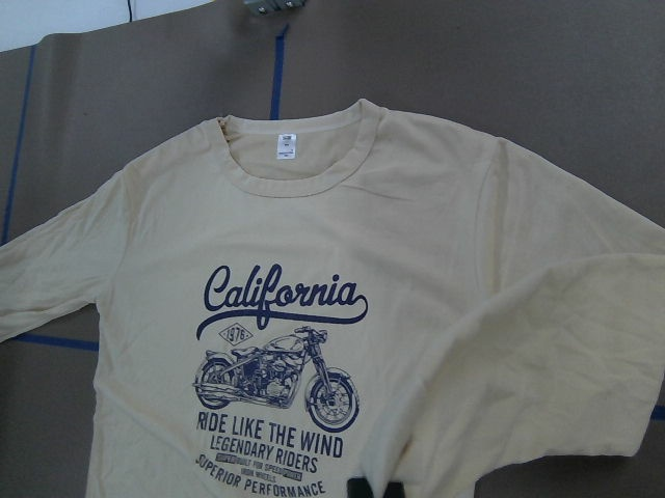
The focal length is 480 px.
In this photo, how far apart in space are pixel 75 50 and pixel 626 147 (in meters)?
0.654

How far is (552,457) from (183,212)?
417 mm

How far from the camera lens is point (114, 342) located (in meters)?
0.530

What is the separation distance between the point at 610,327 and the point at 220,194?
376 mm

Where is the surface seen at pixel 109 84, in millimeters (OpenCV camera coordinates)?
(-281, -205, 601)

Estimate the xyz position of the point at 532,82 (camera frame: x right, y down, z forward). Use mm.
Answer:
(169, -140, 408)

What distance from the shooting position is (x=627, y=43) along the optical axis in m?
0.385

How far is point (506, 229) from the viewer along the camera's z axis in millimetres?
390

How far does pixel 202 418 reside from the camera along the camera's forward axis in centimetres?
46.6

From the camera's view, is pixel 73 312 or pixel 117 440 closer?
pixel 117 440

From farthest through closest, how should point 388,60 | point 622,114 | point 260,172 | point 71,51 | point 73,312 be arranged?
point 71,51 > point 73,312 > point 260,172 > point 388,60 > point 622,114

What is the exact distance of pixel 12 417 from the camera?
0.575m

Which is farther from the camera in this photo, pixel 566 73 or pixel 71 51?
pixel 71 51

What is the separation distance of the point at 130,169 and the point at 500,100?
1.340 feet

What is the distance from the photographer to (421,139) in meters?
0.434

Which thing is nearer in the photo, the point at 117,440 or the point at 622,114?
the point at 622,114

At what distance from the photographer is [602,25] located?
1.293 feet

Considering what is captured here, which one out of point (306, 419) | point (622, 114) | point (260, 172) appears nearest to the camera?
point (622, 114)

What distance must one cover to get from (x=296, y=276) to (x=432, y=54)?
0.243 m

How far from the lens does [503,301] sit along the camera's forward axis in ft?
1.025

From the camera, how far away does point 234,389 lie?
1.505 ft

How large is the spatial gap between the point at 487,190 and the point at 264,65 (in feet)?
0.906

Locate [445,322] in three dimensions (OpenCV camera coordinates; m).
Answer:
(0.092, 0.062, 0.395)
